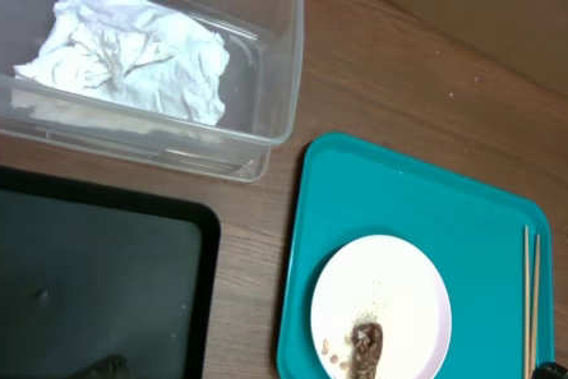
Question: which one's closer to the fingertips, the black tray at pixel column 69, row 263 or the teal tray at pixel column 373, row 192?
Answer: black tray

Question: In the photo, does the round white plate at pixel column 378, row 278 lie right or left of the black tray at pixel column 69, row 263?
Answer: right

Question: Considering only the vertical axis of the image, is the teal tray at pixel column 373, row 192 down or up from the round white plate at pixel column 378, row 278?
Answer: up

Question: Would moving the gripper ahead by 58 centimetres carry its fingertips past the round white plate at pixel column 378, row 278? (Y/N)
Answer: Y

